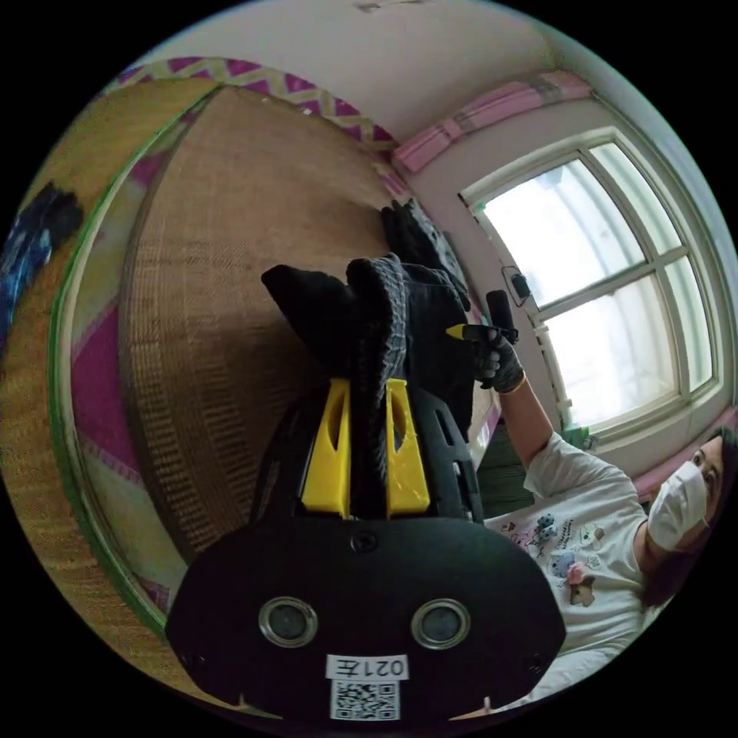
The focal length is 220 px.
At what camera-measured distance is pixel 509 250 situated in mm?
1244

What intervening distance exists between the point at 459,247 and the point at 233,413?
170.8 cm

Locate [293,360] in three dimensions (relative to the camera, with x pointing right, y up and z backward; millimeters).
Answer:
(-92, 16, -239)

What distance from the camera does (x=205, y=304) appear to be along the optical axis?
17.7cm

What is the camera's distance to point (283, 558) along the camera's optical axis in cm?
4.0

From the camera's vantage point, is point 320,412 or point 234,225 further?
point 234,225

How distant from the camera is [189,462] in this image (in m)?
0.132

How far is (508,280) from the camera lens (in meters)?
1.246

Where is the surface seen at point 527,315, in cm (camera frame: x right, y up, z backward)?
(107.1, 41.3, -125.2)

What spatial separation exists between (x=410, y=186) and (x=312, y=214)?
1.687 m

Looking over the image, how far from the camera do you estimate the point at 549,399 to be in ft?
4.134

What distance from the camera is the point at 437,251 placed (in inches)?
22.26

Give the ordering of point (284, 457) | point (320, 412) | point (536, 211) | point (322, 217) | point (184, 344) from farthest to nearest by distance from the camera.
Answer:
point (536, 211) > point (322, 217) > point (184, 344) > point (320, 412) > point (284, 457)

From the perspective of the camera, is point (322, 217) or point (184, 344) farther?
point (322, 217)

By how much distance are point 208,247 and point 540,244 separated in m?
1.915

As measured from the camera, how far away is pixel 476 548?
1.68 inches

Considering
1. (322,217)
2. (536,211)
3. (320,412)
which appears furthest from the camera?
(536,211)

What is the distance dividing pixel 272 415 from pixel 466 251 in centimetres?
166.1

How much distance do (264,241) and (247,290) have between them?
0.317 feet

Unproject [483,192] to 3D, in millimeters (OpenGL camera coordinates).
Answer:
(849, 1412, -1190)

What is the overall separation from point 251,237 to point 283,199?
0.152m

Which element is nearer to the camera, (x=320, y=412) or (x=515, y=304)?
(x=320, y=412)

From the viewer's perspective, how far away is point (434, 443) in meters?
0.080
